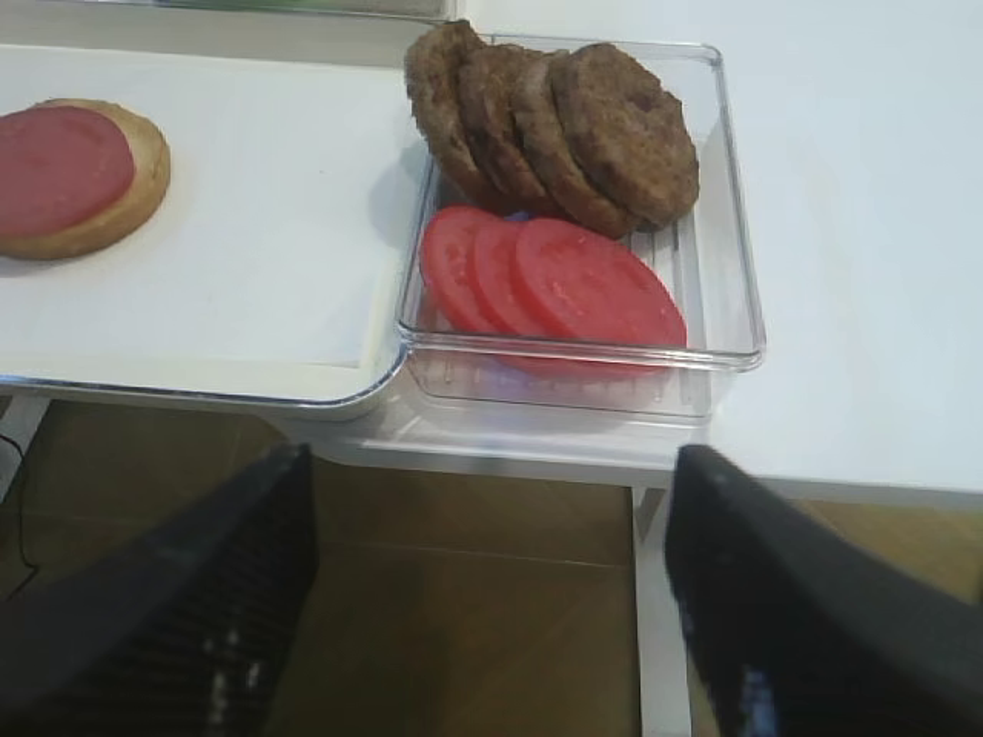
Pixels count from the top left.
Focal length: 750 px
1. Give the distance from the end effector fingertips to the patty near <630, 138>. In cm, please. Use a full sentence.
The patty near <630, 138> sits 25.3 centimetres from the gripper's fingertips.
